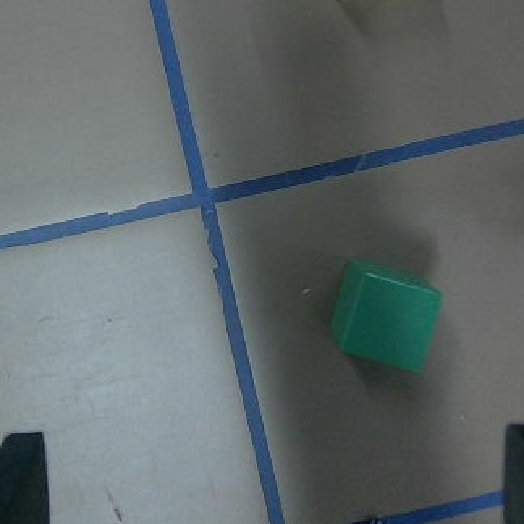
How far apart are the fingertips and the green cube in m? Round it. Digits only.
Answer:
0.29
